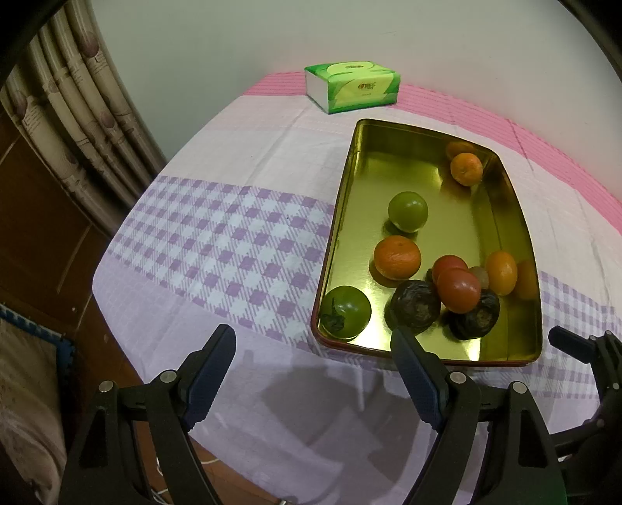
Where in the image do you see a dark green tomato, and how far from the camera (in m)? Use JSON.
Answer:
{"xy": [346, 310], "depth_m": 0.150}

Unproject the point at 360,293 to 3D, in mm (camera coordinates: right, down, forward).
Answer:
(33, 21, 159)

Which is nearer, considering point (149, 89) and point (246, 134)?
point (246, 134)

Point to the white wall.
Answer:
(233, 39)

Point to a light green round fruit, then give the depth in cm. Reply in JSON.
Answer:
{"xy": [408, 211], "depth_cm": 18.7}

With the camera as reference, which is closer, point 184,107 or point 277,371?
point 277,371

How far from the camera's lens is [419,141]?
0.756 feet

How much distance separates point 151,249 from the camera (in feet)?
0.75

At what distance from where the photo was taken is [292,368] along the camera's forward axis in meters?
0.17

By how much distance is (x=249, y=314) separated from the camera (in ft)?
0.62

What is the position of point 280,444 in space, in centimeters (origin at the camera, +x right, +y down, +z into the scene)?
(-2.3, 13.5, 13.9)

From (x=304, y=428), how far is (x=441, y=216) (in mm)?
229

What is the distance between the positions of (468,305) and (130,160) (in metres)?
1.13

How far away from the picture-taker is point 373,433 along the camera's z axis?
5.44 inches

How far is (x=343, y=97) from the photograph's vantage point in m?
0.30

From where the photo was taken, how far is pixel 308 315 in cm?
18.4

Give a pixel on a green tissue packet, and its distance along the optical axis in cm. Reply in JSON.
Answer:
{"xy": [351, 87], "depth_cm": 28.5}

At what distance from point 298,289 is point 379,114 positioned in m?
0.31

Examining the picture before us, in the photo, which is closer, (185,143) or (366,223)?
(366,223)

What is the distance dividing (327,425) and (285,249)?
0.15 m

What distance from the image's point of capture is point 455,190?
0.23 meters
